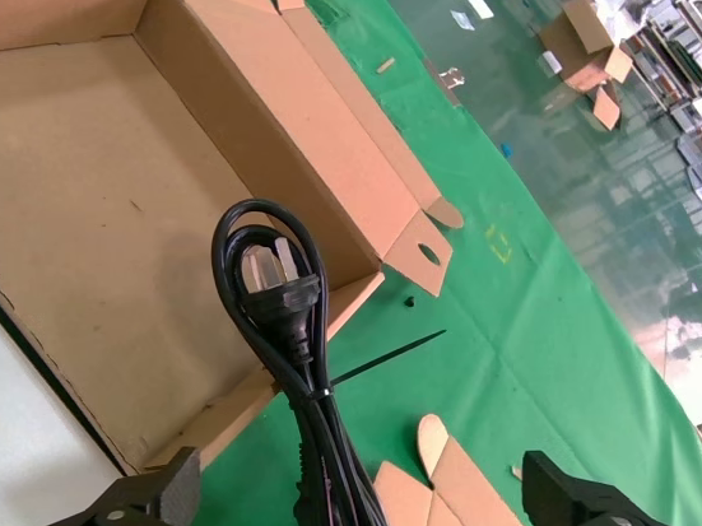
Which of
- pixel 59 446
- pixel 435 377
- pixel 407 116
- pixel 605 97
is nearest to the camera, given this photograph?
pixel 59 446

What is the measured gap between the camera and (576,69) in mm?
3925

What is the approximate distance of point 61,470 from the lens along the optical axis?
211mm

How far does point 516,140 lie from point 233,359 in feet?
10.606

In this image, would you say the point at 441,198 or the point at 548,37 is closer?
the point at 441,198

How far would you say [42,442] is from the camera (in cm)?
21.0

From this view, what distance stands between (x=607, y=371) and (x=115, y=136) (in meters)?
0.577

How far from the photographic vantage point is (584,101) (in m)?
4.456

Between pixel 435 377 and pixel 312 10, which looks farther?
pixel 312 10

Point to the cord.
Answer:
(283, 297)

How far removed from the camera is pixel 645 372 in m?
0.669

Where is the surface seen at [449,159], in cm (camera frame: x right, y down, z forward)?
(11.2, -11.8, 57.4)

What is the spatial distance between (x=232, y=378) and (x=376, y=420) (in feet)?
0.364

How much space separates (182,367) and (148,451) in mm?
46

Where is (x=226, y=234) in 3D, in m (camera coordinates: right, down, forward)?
(-0.060, -0.013, 0.236)

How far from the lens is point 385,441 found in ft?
1.114

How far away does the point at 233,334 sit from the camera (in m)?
0.296

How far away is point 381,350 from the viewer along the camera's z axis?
0.373 metres
